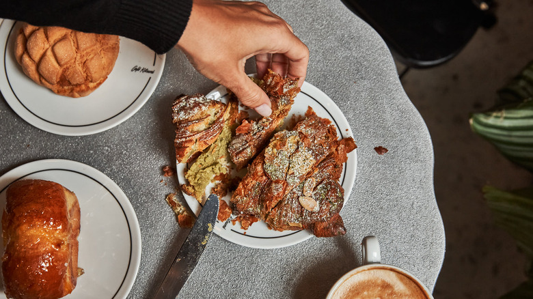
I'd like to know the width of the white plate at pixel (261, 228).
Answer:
About 6.8 inches
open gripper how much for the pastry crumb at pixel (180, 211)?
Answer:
About 0.5 inches
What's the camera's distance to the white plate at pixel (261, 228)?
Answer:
About 21.2 inches
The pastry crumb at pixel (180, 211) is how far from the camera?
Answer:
About 21.9 inches
